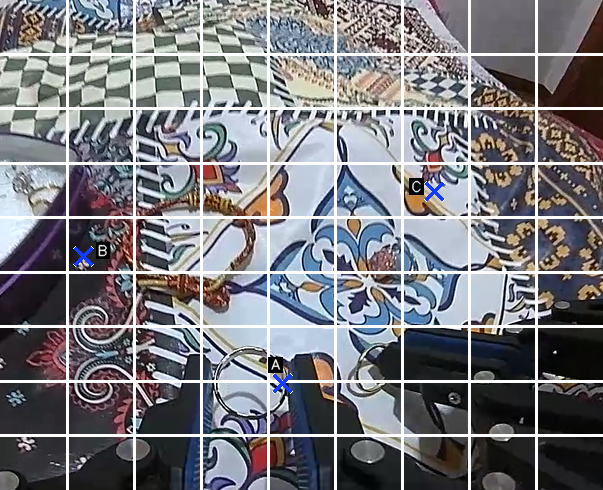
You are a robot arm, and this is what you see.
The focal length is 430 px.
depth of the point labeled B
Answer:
17.0 cm
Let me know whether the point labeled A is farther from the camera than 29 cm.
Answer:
Nope
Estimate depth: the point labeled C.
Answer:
24.8 cm
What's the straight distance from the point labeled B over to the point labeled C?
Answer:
19.3 cm
